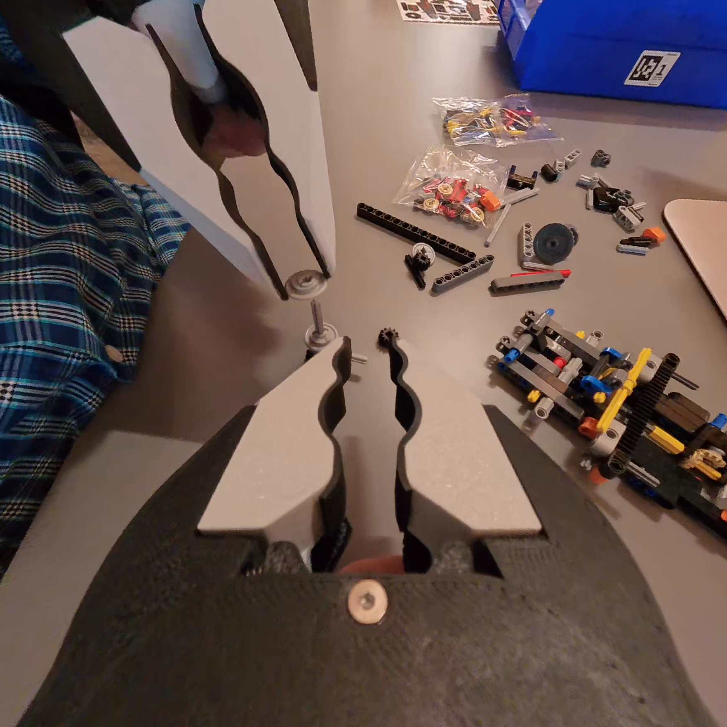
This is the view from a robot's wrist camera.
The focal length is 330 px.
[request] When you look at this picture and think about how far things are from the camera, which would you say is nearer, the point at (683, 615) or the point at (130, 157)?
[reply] The point at (130, 157).
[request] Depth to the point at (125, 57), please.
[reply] 0.113 metres.
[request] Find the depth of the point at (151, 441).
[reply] 0.179 metres.
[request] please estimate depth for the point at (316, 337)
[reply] 0.182 metres.
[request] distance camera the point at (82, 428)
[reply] 0.177 metres.
